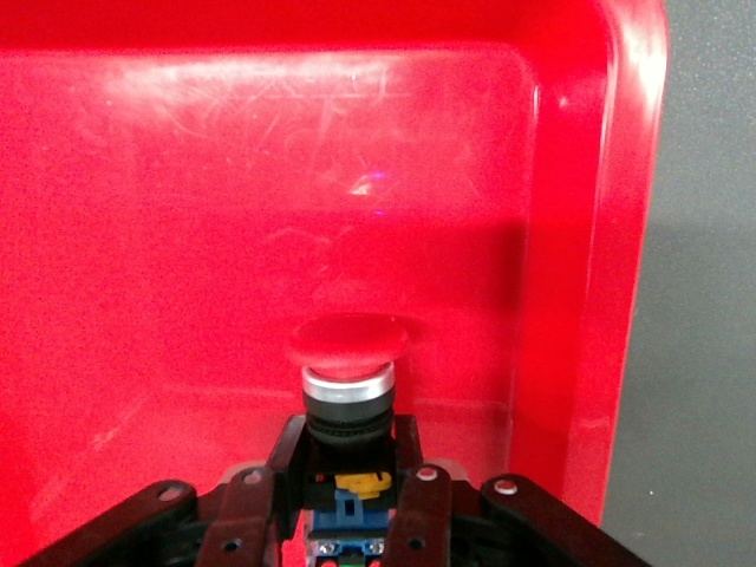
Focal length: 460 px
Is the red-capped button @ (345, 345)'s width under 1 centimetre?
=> no
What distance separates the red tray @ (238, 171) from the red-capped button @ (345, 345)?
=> roughly 6.7 centimetres
